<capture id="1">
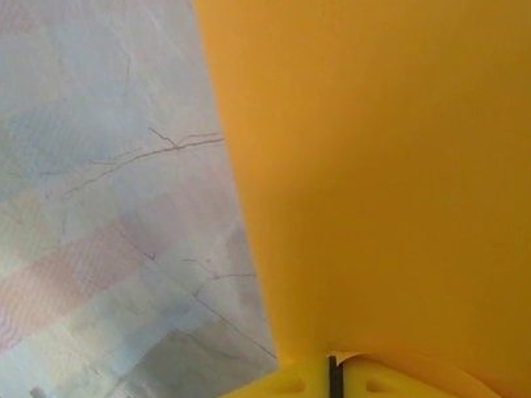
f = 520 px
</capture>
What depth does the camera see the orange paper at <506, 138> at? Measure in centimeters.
Maybe 5.5 cm.
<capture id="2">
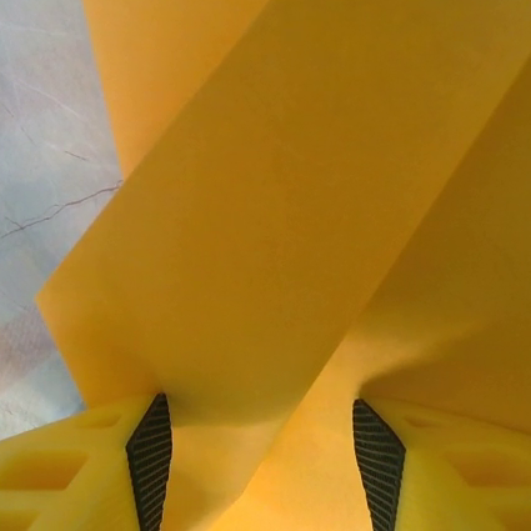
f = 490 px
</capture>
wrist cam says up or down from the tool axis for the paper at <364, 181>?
The answer is up.
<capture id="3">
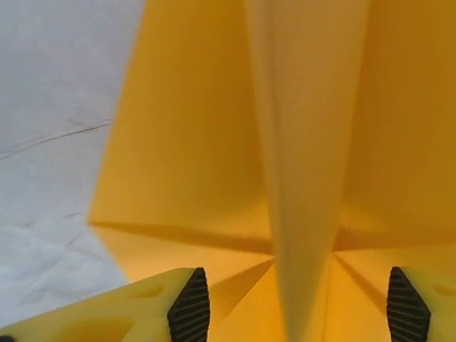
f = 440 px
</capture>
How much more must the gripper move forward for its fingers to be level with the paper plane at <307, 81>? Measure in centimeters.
5.1 cm from the fingertips.
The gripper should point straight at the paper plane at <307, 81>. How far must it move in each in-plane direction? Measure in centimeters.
Roughly 0.3 cm to the right and 2.9 cm up.
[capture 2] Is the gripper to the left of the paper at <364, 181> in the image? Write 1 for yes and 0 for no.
1
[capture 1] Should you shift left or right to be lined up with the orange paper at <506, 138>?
Right!
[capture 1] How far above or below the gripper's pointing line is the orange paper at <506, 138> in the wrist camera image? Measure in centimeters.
Target offset 5.3 cm up.
